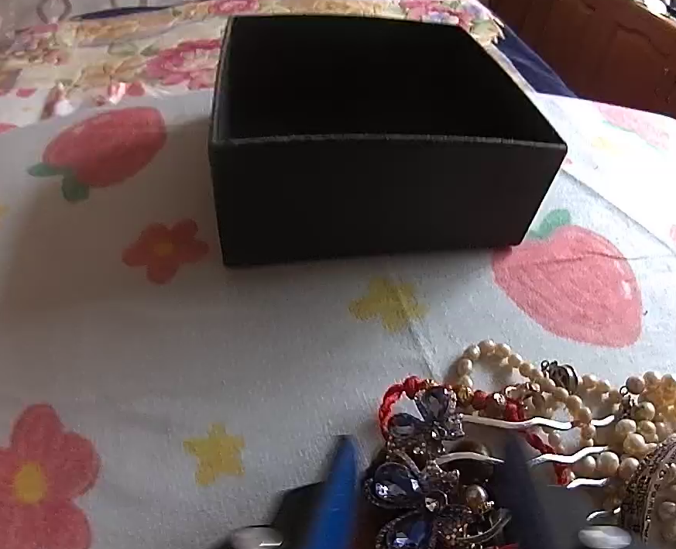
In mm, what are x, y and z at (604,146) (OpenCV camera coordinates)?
(177, -93, 283)

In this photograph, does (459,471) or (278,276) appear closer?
(459,471)

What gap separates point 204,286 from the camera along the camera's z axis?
0.575 ft

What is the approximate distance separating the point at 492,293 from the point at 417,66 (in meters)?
0.142

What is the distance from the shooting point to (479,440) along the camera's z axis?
129 millimetres

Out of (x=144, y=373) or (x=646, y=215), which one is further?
(x=646, y=215)

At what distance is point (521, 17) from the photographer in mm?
1767

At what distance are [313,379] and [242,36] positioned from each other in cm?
17.7

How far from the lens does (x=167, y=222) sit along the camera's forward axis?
0.197 meters

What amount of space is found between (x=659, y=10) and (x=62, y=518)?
6.043 feet

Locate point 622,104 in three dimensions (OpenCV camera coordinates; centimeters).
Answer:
(92.6, -61.3, 133.3)

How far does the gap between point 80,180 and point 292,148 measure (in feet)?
0.452

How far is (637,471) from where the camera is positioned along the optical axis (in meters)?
0.116

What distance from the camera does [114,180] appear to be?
8.45 inches

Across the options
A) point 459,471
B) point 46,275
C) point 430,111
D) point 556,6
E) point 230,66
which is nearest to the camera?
point 459,471

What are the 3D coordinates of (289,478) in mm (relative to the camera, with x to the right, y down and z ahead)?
(-16, 59, 131)

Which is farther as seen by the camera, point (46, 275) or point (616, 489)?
point (46, 275)

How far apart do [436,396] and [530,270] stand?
0.097 metres

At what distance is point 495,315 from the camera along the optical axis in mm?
176

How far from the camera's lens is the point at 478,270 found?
19.1cm

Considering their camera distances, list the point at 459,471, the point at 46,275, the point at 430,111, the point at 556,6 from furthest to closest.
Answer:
the point at 556,6 > the point at 430,111 > the point at 46,275 > the point at 459,471

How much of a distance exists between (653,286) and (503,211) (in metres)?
0.094

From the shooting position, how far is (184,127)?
24.7 cm
